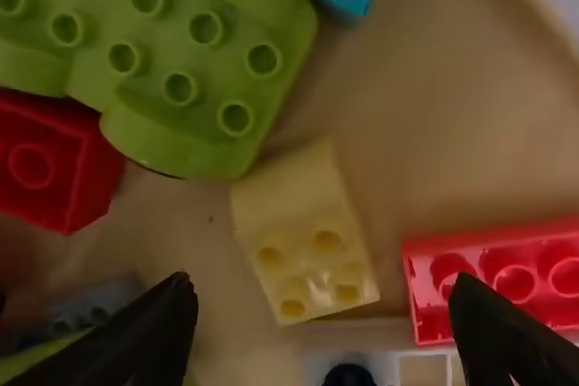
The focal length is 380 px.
Measured from the fingertips in the gripper frame, the yellow block at (305, 236) lies 4mm to the left, 4mm up and 18mm forward.
The TCP reaches the red brick after a tool-frame translation of 73mm to the left, 26mm up and 21mm forward.
The left-right offset of the red block at (514, 274) with respect to the end effector is 57mm to the right.
